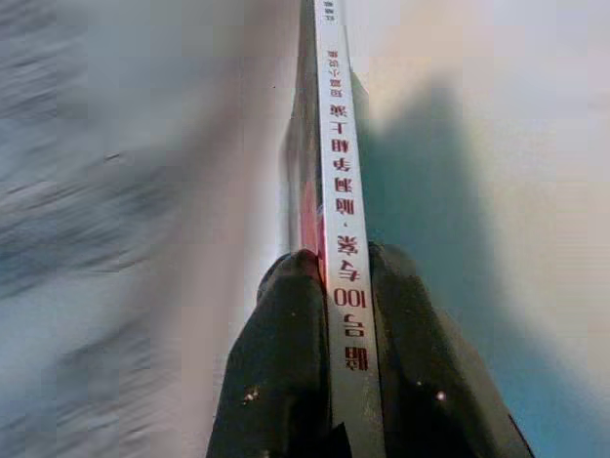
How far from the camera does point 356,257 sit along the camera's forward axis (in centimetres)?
7.9

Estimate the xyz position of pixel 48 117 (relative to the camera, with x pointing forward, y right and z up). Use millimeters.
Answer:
(293, -191, 83)

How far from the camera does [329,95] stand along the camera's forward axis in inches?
3.96

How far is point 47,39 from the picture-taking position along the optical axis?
0.996 ft

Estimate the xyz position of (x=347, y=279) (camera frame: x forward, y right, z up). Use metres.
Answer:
(0.076, 0.008, -0.010)

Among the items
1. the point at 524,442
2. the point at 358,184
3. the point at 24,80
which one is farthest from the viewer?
the point at 24,80

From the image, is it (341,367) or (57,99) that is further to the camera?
(57,99)

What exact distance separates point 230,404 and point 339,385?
0.019 metres

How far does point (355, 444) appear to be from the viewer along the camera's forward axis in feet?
0.211

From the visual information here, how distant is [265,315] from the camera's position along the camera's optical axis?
0.068m

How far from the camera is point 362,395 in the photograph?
67mm

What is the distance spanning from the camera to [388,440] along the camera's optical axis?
64 mm

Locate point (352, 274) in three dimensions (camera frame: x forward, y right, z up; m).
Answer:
(0.077, 0.009, -0.009)

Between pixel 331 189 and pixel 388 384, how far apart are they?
41 millimetres

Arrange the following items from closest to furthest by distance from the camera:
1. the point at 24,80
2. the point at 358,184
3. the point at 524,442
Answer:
the point at 524,442 < the point at 358,184 < the point at 24,80

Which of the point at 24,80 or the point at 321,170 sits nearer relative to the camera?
the point at 321,170

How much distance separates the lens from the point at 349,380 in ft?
0.223

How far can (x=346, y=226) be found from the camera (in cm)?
8.3

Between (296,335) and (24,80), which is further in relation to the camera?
(24,80)

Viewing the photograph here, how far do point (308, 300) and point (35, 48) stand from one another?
13.42 inches

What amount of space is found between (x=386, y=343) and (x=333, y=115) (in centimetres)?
5.7

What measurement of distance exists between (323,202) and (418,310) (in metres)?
0.031
